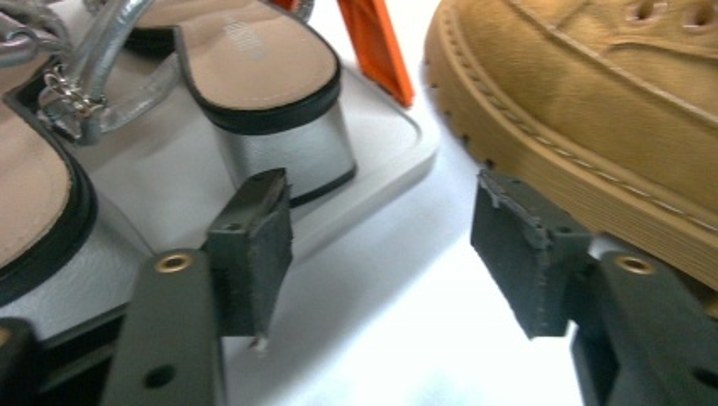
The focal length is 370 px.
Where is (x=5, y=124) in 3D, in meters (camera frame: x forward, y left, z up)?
(0.114, 0.111, 0.025)

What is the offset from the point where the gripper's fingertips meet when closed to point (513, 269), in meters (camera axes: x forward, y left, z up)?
(-0.024, -0.027, -0.014)

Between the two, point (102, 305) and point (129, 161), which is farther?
point (129, 161)

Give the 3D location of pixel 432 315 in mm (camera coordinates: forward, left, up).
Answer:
(140, -28, -43)

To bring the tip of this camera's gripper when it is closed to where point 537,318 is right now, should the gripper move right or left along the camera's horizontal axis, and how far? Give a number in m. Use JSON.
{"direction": "right", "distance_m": 0.029}

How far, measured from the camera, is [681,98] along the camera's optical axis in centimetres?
11.5

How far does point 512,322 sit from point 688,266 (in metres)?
0.064

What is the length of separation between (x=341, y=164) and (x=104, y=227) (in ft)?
0.275

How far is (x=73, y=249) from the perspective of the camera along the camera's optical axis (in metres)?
0.094

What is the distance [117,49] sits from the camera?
9.9 cm

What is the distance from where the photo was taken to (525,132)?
154mm

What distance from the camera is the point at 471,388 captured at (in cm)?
12.6

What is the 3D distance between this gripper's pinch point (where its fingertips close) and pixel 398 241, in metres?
0.048

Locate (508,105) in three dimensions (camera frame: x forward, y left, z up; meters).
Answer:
(0.158, -0.065, 0.042)

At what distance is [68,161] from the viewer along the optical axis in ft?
0.340

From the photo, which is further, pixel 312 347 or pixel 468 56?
pixel 468 56

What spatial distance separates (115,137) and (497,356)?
0.634 ft

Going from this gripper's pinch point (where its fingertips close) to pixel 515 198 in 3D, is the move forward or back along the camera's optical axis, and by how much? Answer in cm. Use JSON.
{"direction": "back", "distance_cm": 2.2}

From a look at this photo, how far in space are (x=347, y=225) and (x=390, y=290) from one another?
0.032 m

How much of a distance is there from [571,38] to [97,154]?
0.208m

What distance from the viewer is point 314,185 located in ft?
0.485

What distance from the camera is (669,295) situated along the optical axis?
0.064 m

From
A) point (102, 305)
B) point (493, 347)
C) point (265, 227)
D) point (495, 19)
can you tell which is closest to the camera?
point (265, 227)

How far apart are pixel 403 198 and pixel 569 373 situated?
0.302 ft

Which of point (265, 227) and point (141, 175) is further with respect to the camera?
point (141, 175)

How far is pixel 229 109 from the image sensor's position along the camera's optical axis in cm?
11.1

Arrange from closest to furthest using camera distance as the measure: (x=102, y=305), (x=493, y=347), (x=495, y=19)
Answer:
1. (x=102, y=305)
2. (x=493, y=347)
3. (x=495, y=19)
